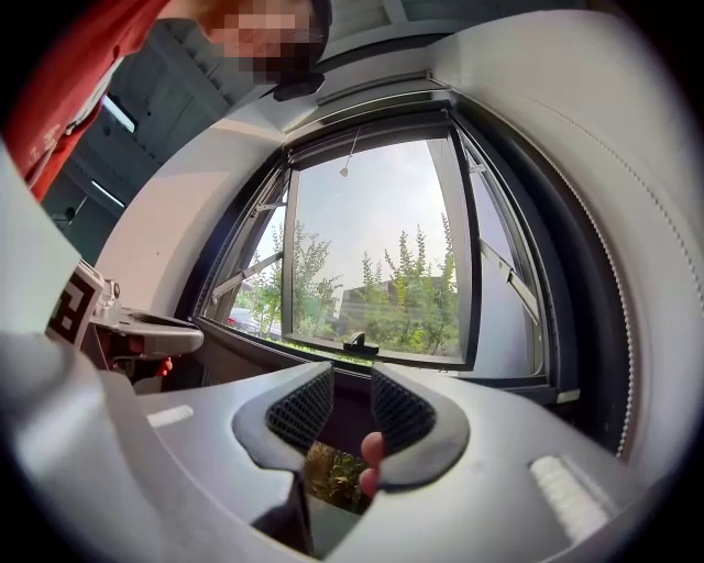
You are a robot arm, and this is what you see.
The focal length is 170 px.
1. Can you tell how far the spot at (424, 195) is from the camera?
47 cm.
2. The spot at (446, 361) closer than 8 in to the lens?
No.
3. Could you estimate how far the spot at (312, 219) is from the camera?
63 cm.
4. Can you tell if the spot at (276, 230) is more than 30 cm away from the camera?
Yes.
